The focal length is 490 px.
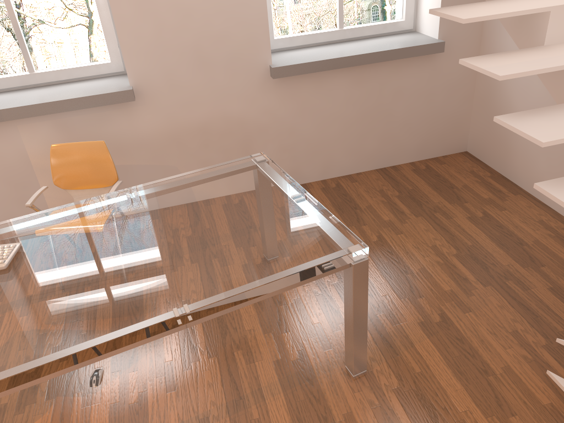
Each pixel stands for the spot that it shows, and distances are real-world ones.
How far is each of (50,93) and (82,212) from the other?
1.35 m

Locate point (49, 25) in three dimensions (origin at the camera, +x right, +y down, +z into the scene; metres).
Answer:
(-2.30, -1.84, 4.83)

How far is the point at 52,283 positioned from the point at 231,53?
2058 mm

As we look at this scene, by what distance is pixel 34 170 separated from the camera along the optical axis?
11.2 ft

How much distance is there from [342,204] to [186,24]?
65.9 inches

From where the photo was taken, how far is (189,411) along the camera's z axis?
88.8 inches

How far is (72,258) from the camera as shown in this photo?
2063 millimetres

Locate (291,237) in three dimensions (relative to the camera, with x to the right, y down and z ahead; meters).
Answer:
(0.04, 0.11, 2.07)

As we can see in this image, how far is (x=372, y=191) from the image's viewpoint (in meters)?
3.83

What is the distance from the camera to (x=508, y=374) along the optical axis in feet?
7.50

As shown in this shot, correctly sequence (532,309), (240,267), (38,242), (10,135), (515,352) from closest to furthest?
(240,267) < (38,242) < (515,352) < (532,309) < (10,135)

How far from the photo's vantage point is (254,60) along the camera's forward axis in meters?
3.43

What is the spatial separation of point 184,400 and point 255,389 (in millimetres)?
340

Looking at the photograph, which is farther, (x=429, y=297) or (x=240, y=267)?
(x=429, y=297)

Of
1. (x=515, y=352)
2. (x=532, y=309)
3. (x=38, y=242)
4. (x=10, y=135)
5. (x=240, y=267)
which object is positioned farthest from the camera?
(x=10, y=135)

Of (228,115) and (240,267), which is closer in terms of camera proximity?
(240,267)

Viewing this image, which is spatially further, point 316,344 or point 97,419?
point 316,344

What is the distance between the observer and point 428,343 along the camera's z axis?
2484 millimetres

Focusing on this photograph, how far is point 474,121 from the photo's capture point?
4105 millimetres

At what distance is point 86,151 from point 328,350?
184 centimetres

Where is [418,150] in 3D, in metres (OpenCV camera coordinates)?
(1.16, -0.52, 4.16)

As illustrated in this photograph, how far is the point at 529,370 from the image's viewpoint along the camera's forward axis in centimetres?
229

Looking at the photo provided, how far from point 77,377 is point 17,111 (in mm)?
1735
